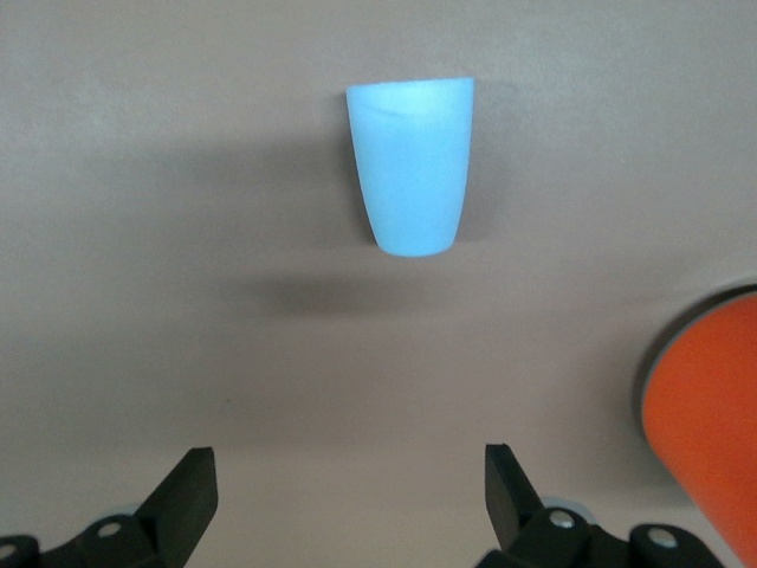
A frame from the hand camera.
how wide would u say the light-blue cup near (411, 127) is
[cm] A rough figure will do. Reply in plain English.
The light-blue cup near (411, 127) is roughly 7 cm across.
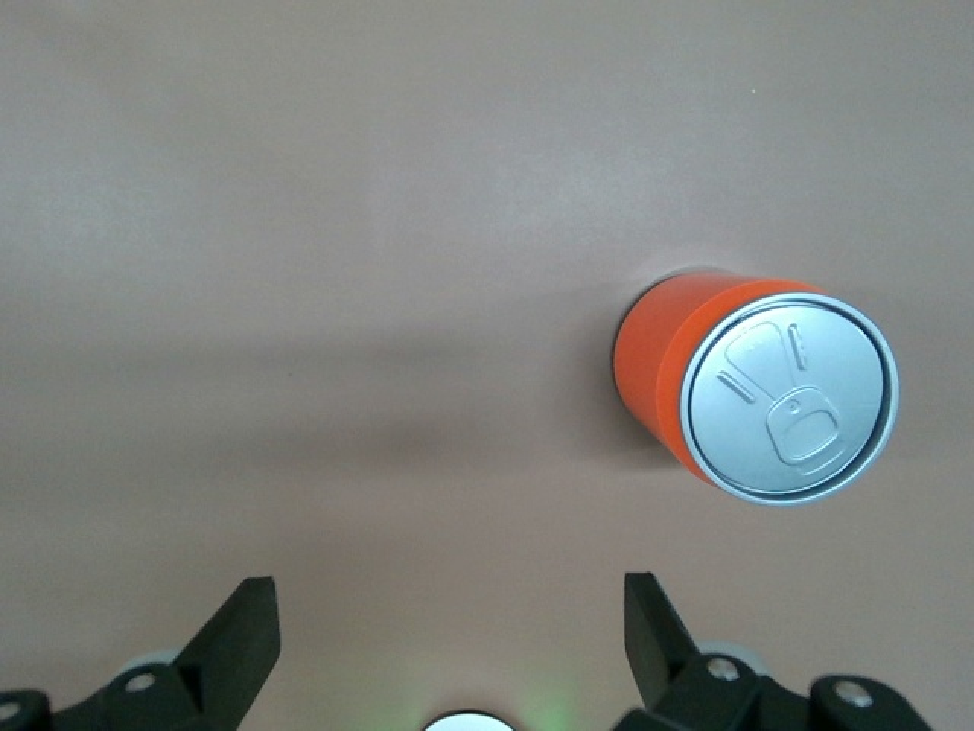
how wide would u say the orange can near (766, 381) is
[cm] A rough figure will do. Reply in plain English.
The orange can near (766, 381) is roughly 16 cm across.
